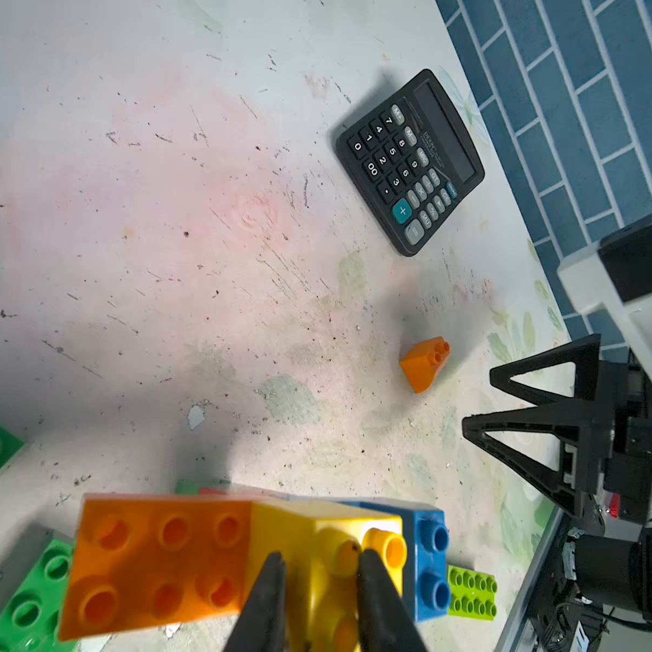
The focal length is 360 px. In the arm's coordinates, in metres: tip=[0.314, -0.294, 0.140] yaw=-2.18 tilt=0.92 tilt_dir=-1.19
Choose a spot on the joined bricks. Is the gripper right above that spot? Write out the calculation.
Joined bricks: at (241, 536)
Going straight down, the gripper lands at: (321, 557)
Error right in the picture ≈ -0.011 m
Error up in the picture ≈ 0.002 m
Picture right, in the arm's axes = (cos(yaw), sin(yaw)) = (cos(-2.18), sin(-2.18)) = (-0.572, -0.820)
Picture up, in the arm's axes = (-sin(yaw), cos(yaw)) = (0.820, -0.572)
Move = error right * picture right + error up * picture up = -0.011 * (-0.572, -0.820) + 0.002 * (0.820, -0.572) = (0.008, 0.008) m
Target = tip + move = (0.314, -0.294) + (0.008, 0.008) = (0.322, -0.286) m
Distance to move = sqrt(0.008^2 + 0.008^2) = 0.011 m
Lined up (within 0.02 m)? 0.011 < 0.02, so yes
